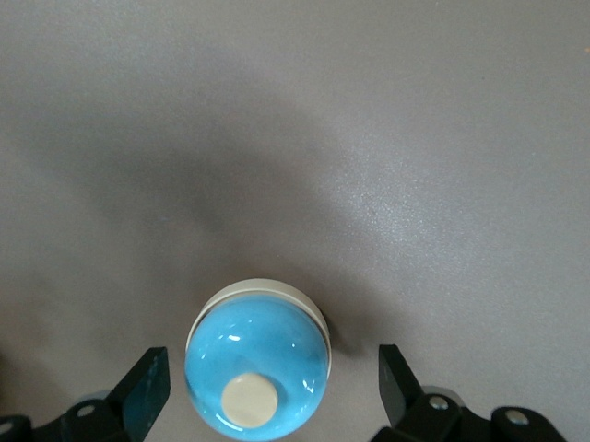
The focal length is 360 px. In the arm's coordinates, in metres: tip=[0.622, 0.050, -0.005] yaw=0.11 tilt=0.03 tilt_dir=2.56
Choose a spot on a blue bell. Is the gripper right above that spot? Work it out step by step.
Blue bell: at (258, 368)
Going straight down, the gripper lands at: (273, 352)
Gap right in the picture ≈ -0.003 m
Gap up in the picture ≈ 0.010 m, ignoring height (the point only appears below the landing spot because of the viewpoint)
Picture right, in the arm's axes = (cos(yaw), sin(yaw)) = (cos(0.11), sin(0.11)) = (0.994, 0.110)
Picture up, in the arm's axes = (-sin(yaw), cos(yaw)) = (-0.110, 0.994)
Move = gap right * picture right + gap up * picture up = -0.003 * (0.994, 0.110) + 0.010 * (-0.110, 0.994) = (-0.004, 0.010) m
New position = tip + move = (0.622, 0.050) + (-0.004, 0.010) = (0.618, 0.060) m
Length of the move = sqrt((-0.004)^2 + 0.010^2) = 0.011 m
Lined up (within 0.02 m)? 0.011 < 0.02, so yes
